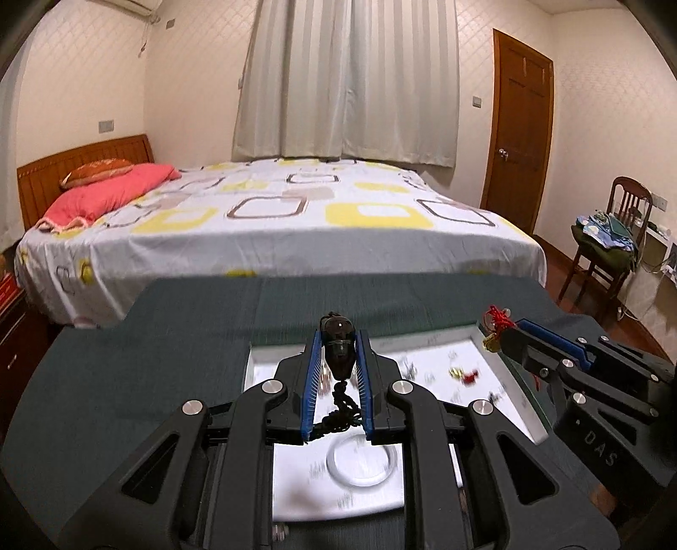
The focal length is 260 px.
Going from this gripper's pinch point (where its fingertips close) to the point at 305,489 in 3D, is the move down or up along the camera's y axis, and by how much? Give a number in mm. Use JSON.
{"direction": "down", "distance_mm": 168}

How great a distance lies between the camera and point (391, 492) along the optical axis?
0.586 ft

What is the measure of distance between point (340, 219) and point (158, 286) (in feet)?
1.481

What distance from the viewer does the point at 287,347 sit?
31.4 cm

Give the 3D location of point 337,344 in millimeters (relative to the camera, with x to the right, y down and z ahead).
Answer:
(0, 32, 114)

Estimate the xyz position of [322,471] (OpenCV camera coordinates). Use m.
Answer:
(-0.016, 0.192, 0.200)

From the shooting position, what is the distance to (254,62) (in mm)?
1316

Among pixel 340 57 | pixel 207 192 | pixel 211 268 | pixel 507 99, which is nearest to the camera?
pixel 211 268

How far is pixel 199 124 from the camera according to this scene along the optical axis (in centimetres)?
156.2

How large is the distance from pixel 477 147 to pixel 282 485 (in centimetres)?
239.2

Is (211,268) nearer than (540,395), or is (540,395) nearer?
(540,395)

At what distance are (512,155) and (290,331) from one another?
8.144 feet

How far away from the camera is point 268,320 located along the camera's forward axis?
0.424m

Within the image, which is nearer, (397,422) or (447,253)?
(397,422)

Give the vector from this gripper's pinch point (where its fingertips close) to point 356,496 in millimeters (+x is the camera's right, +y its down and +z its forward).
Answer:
(17, 173, 46)

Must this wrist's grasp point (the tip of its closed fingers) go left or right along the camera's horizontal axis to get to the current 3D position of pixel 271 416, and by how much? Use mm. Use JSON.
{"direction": "left", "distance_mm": 20}

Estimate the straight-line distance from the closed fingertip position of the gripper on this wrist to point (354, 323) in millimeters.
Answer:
295

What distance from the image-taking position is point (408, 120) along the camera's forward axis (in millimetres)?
1608

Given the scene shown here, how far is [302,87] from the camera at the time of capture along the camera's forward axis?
144.9cm

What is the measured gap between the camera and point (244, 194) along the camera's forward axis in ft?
2.843

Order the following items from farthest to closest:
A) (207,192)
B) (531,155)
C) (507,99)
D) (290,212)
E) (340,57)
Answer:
(531,155)
(507,99)
(340,57)
(207,192)
(290,212)

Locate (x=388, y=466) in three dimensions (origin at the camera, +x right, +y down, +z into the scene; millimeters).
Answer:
(49, 190, 202)

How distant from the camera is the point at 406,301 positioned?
47.9cm

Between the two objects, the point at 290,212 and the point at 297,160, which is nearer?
the point at 290,212

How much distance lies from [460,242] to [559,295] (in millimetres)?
1532

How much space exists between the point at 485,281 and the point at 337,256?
35.5cm

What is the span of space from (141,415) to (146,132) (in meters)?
2.303
